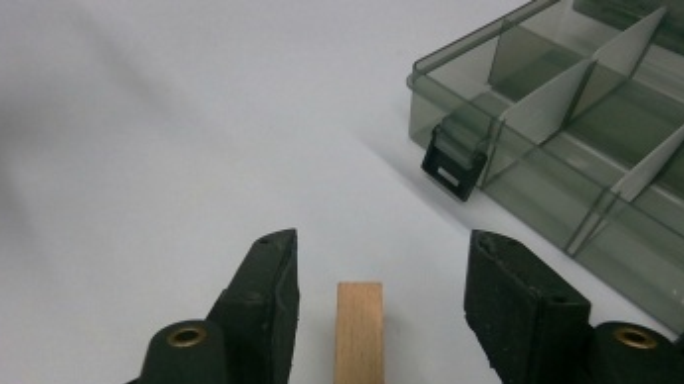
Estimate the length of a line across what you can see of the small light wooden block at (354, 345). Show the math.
Physical size ≈ 1.4 cm
Edges: (336, 345), (383, 345)
Size in the image = 383 − 336 = 47 px
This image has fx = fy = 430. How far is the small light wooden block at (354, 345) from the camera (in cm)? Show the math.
Distance from the camera = focal length × physical size / size in the image = 430 × 1.4 / 47 = 12.8 cm
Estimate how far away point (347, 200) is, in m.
0.199
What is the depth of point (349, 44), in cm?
27.6
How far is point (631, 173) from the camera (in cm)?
14.4
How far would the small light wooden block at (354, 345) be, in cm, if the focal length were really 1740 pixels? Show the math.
Distance from the camera = focal length × physical size / size in the image = 1740 × 1.4 / 47 = 51.8 cm
